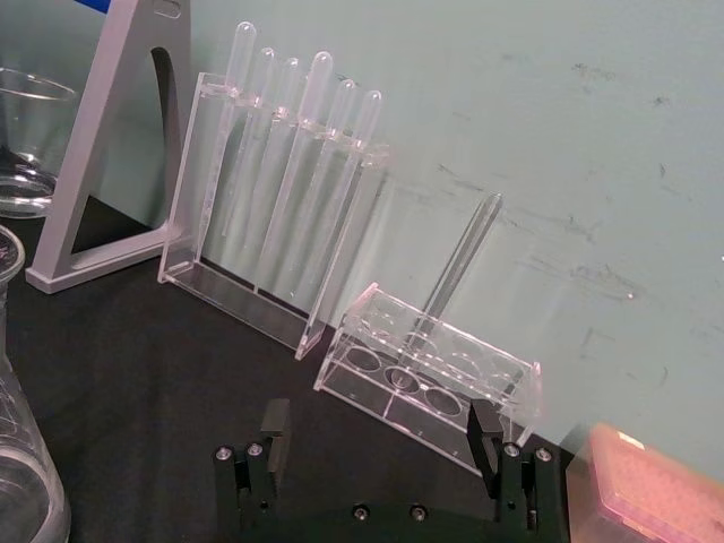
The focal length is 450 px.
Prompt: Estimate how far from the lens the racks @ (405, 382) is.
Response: 37.6 centimeters

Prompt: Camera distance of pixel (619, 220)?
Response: 32.6 centimeters

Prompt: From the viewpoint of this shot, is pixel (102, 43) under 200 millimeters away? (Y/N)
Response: N

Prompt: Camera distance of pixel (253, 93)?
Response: 34.7 centimeters

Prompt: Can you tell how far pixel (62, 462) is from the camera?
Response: 23.5 centimeters

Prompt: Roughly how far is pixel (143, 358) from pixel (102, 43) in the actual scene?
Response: 22.1 centimeters

